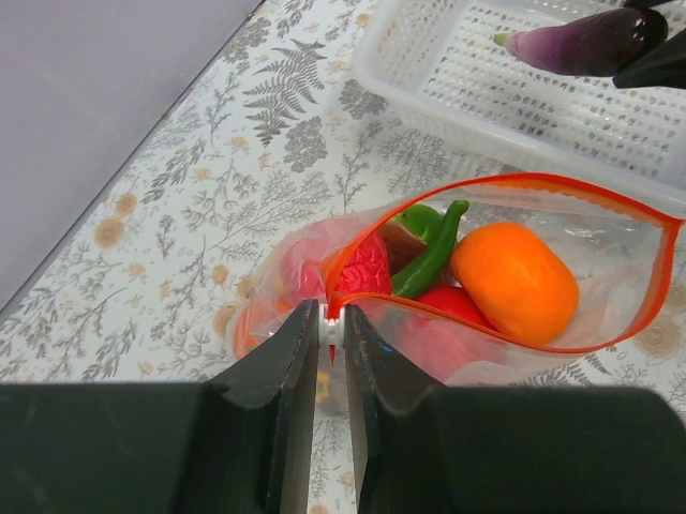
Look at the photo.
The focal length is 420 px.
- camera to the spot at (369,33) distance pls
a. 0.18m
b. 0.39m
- b
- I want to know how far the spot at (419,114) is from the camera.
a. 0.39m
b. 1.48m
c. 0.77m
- a
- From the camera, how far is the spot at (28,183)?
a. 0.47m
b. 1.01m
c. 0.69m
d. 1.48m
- a
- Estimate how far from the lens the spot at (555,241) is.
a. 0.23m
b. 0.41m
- b
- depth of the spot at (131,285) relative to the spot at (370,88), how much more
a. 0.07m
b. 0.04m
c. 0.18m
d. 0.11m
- d
